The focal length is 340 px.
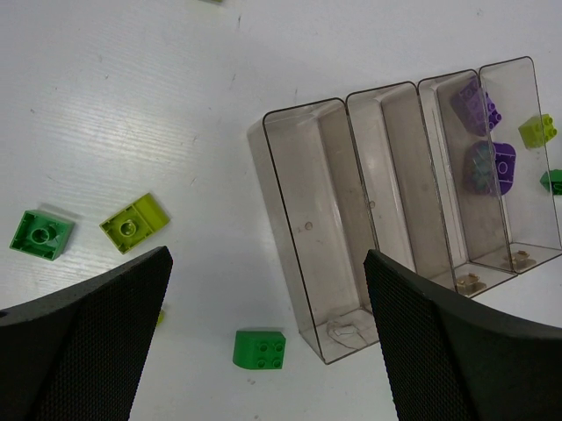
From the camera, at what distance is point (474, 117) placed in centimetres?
36.7

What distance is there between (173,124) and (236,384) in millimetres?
264

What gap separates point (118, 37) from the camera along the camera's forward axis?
29.6 cm

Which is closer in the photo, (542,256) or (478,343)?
(478,343)

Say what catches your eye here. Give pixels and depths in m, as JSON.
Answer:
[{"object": "dark green lego", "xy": [261, 349], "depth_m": 0.332}]

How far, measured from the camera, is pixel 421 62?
0.391 metres

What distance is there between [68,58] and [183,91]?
95 mm

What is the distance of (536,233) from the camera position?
425mm

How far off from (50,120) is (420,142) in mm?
335

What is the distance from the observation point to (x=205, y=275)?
33.2cm

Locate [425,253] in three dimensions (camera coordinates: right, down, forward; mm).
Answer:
(162, 45, 381)

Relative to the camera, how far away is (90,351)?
0.291ft

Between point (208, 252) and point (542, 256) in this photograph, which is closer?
point (208, 252)

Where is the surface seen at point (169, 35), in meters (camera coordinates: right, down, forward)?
(-0.100, -0.160, 0.308)

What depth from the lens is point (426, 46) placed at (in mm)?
392

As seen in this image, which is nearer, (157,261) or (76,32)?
(157,261)

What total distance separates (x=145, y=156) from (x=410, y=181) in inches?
10.64

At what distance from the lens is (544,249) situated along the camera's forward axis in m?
0.402
